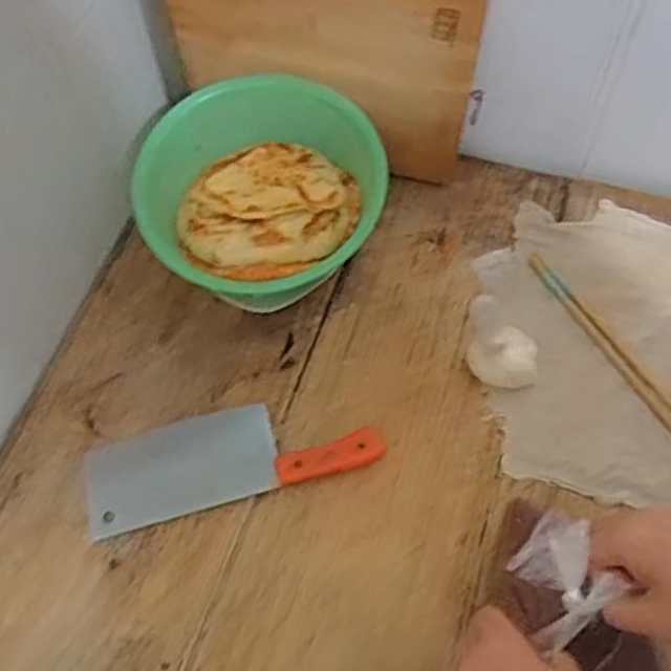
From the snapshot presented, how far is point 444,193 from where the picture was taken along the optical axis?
0.760 m

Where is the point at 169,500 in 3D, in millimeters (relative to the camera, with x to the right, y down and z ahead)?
(-145, 144, 617)

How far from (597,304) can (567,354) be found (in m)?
0.068

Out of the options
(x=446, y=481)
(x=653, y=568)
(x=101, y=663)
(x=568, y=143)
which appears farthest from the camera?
(x=568, y=143)

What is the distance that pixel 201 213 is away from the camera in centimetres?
66.4

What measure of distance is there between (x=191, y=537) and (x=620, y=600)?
0.344m

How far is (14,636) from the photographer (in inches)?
22.32

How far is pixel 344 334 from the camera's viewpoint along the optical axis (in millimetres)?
690

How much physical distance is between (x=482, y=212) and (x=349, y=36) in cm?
22.5

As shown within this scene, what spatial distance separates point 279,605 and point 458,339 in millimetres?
294

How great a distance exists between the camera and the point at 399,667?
21.76 inches

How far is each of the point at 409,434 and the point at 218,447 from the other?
17.1 centimetres

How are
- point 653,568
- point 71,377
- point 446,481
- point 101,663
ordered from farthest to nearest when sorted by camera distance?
point 71,377, point 446,481, point 101,663, point 653,568

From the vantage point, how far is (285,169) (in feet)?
2.233

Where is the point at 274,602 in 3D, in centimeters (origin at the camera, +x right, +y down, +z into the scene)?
(-5.1, 22.0, 58.1)

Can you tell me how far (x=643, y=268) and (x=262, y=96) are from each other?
0.415 meters

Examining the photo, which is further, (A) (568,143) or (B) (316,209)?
(A) (568,143)

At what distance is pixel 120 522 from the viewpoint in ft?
2.008

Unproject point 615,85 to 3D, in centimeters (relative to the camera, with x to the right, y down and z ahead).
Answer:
(27.6, -24.6, 69.5)

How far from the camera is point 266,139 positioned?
71.7 centimetres

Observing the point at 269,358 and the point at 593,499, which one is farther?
the point at 269,358

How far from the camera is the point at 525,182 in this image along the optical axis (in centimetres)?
77.9

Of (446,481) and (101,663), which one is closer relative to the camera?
(101,663)
